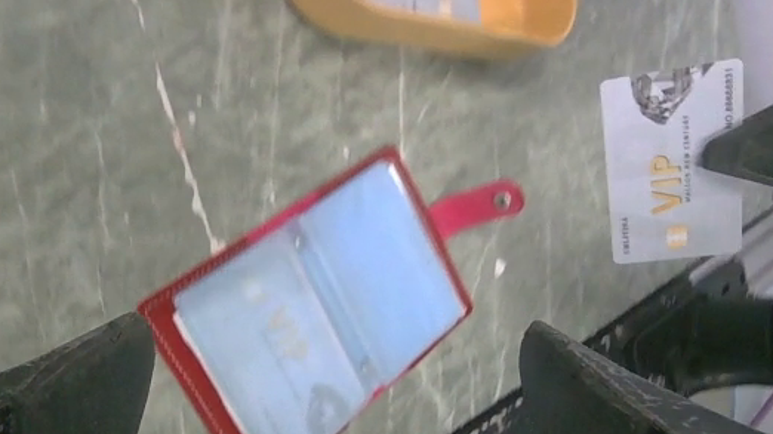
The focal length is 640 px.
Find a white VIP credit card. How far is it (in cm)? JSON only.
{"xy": [674, 202], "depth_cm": 27.9}
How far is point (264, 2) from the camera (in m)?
0.300
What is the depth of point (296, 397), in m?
0.282
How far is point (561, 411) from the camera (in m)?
0.116
